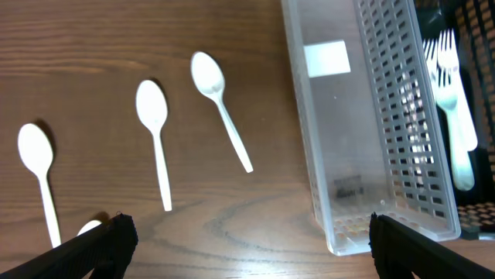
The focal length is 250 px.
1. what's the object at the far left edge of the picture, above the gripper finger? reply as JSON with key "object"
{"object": "white plastic spoon"}
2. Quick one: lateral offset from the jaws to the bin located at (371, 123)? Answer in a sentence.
It comes to 16.4 centimeters right.
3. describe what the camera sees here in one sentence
Several white plastic spoons lie on a dark wooden surface next to a grey slotted bin, with white plastic utensils in a dark container at the right and black gripper fingers at the bottom edge.
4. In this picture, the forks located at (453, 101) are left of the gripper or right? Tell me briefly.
right
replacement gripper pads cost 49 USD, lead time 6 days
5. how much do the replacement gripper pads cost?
They cost 49 USD.
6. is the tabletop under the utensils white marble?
No, it's a dark brown wood surface.
